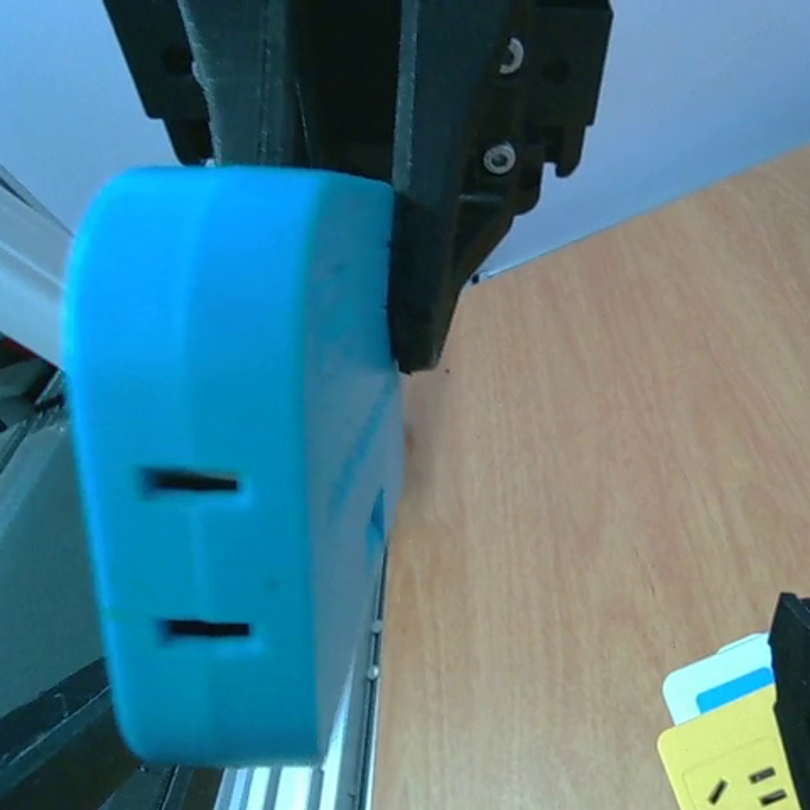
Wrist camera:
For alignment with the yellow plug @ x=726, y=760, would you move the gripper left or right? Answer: Right.
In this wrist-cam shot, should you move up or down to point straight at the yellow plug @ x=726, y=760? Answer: Down.
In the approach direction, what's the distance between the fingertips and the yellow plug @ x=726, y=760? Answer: Approx. 65 mm.
